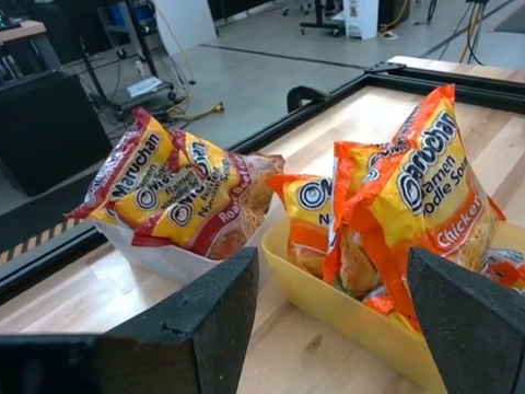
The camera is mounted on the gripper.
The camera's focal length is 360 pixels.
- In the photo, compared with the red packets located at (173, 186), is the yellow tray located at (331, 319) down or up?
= down
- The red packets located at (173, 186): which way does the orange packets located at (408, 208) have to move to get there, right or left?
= left
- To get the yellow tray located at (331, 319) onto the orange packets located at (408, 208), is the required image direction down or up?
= up
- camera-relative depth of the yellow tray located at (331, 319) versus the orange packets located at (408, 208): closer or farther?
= farther
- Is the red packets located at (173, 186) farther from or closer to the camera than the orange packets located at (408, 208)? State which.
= farther
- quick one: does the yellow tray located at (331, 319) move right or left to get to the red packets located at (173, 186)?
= left
